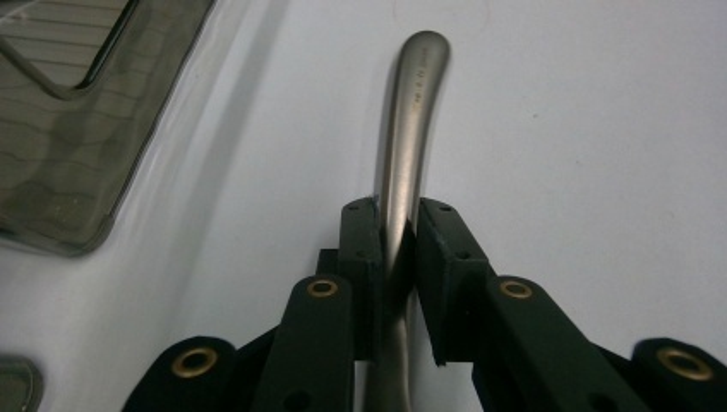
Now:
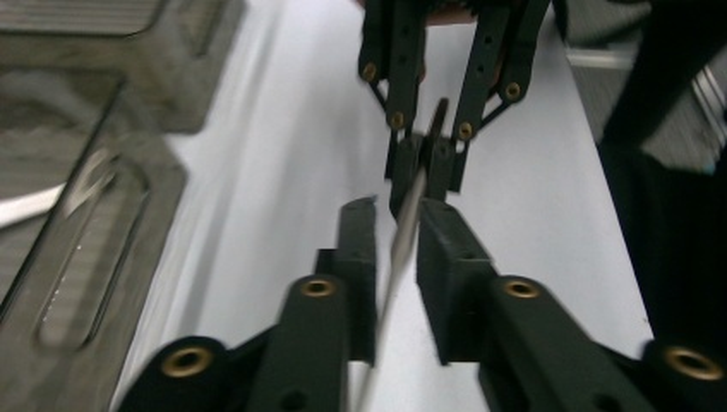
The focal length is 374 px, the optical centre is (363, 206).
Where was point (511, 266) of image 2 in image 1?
[716, 93]
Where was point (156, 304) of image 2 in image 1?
[186, 104]
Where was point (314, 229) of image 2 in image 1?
[412, 29]
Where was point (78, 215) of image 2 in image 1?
out of view
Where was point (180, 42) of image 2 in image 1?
out of view
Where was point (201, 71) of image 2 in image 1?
out of view
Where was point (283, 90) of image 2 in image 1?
out of view
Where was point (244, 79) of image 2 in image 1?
out of view
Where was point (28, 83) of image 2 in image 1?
out of view
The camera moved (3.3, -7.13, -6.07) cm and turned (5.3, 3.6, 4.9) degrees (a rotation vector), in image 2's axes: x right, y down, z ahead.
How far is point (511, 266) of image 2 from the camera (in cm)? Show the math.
In image 1: (716, 93)
Lens distortion: small
Without the rotation = (716, 93) rotated by (-5.3, -3.6, -4.9) degrees = (657, 108)
Shift in y = 108 − 266 = -158 px
Pixels from centre = 108 − 206 = -98 px
Depth = (focal length × move down − pixels from centre × move ahead) ÷ shift = (374 × (-7.13) − (-98) × (-6.07)) ÷ (-158) = (-2666.62 − 594.86) ÷ (-158) = -3261.48 ÷ (-158) = 20.6 cm
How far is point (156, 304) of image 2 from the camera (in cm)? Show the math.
In image 1: (186, 104)
Lens distortion: small
Without the rotation = (186, 104) rotated by (-5.3, -3.6, -4.9) degrees = (153, 154)
Shift in y = 154 − 304 = -150 px
Pixels from centre = 154 − 206 = -52 px
Depth = (focal length × move down − pixels from centre × move ahead) ÷ shift = (374 × (-7.13) − (-52) × (-6.07)) ÷ (-150) = (-2666.62 − 315.64) ÷ (-150) = -2982.26 ÷ (-150) = 19.9 cm
